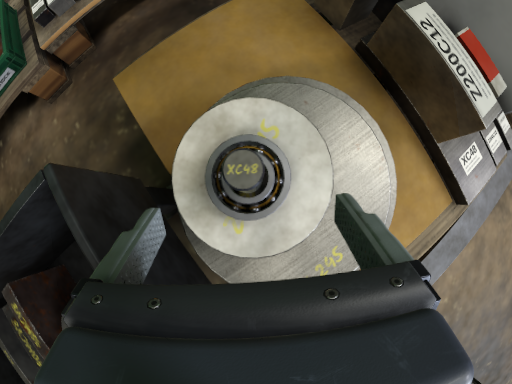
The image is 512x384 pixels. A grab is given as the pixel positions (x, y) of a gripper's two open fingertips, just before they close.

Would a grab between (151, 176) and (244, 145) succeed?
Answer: No

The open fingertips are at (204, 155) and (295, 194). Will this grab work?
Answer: Yes

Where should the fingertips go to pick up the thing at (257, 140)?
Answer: [[198, 190], [298, 166]]

